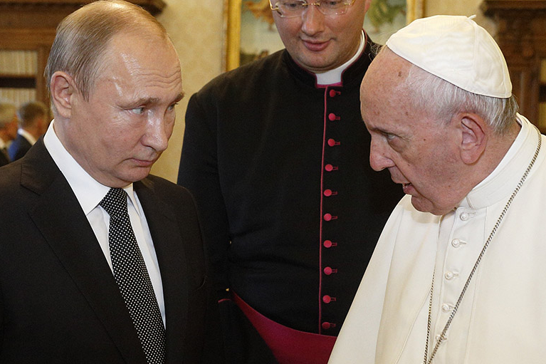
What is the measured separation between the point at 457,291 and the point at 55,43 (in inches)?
46.8

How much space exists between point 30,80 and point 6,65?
299 millimetres

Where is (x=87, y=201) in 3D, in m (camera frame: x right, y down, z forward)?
(-0.45, 0.05, 1.80)

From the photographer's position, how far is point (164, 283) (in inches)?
74.2

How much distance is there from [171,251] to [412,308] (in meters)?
0.66

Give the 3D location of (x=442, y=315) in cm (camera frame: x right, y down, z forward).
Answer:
(44, 34, 188)

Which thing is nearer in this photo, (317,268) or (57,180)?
(57,180)

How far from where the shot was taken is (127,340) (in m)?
1.71

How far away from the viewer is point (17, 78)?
27.9ft

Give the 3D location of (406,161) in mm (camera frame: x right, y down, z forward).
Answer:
(322, -50, 1751)

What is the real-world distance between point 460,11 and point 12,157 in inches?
198

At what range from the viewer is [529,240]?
5.73 ft

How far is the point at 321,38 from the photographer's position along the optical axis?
2387 mm

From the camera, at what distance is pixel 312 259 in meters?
2.48

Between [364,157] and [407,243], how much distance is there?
0.52m

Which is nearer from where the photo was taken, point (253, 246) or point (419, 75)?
point (419, 75)

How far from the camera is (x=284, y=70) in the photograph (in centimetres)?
270

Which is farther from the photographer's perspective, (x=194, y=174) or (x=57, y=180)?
(x=194, y=174)

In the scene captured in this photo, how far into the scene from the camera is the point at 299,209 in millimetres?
2519

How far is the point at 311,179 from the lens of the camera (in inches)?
100.0

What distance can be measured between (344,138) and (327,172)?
14cm
